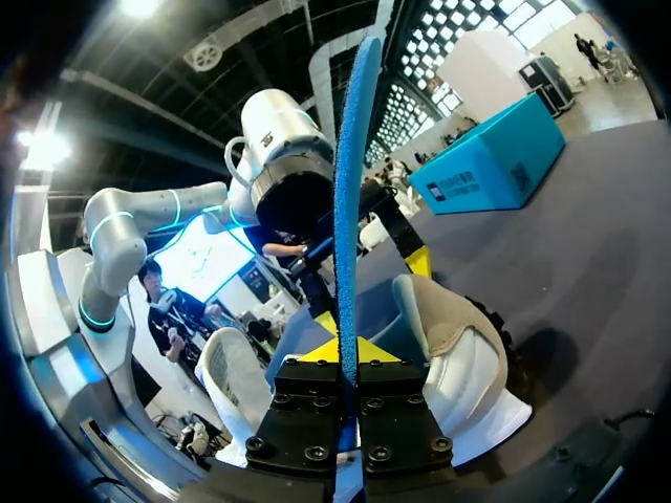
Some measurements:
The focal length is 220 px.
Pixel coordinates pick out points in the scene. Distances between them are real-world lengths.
distance between pixel column 173, row 175 and pixel column 383, row 232 - 5.31 m
distance between pixel column 322, row 109 and pixel column 382, row 294 - 7.10 m
distance between pixel column 238, row 93 and pixel column 198, row 145 - 1.59 m
pixel column 322, row 109 depth value - 5.70 m
pixel column 383, row 232 depth estimate - 1.61 m
depth at pixel column 382, row 294 - 0.44 m
